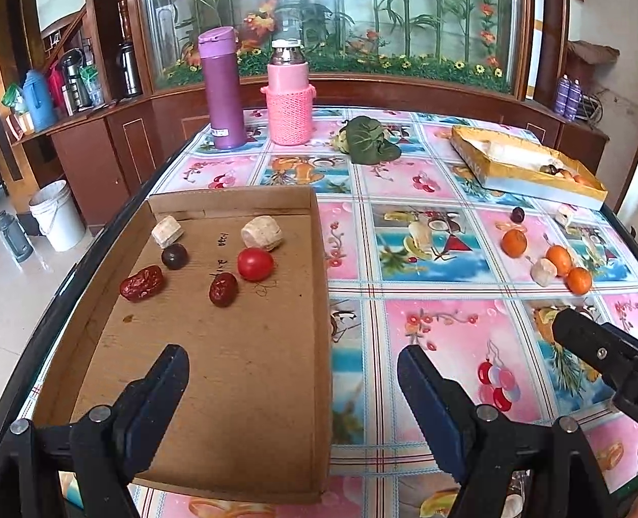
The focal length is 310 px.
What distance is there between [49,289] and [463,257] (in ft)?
6.156

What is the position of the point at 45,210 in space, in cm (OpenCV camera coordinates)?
(-155.4, -28.6, 126.3)

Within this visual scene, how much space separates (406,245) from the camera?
32.6cm

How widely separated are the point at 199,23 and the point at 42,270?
65.11 inches

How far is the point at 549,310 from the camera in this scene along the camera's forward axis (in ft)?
0.840

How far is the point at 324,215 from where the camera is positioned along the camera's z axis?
363mm

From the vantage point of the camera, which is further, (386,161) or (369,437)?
(386,161)

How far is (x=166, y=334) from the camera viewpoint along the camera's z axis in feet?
0.767

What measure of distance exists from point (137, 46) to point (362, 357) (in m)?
1.575

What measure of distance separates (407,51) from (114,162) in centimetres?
149.9

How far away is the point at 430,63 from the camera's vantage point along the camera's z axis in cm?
118.8

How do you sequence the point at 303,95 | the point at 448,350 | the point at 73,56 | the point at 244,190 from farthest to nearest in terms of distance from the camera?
the point at 73,56
the point at 303,95
the point at 244,190
the point at 448,350

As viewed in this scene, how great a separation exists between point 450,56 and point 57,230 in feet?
7.636

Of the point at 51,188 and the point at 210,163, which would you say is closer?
the point at 210,163

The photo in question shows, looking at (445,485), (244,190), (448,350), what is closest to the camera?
(445,485)

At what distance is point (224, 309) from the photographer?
0.838 ft

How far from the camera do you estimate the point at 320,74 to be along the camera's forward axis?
1202 millimetres

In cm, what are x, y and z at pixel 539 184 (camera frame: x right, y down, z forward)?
(35.1, -11.7, 39.5)

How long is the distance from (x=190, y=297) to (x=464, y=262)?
275 millimetres

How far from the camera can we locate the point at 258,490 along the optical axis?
0.151 m

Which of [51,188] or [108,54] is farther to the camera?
[51,188]

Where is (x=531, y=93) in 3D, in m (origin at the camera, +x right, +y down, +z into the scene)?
(1.200, -0.906, 1.256)

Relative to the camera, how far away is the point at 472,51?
1135mm
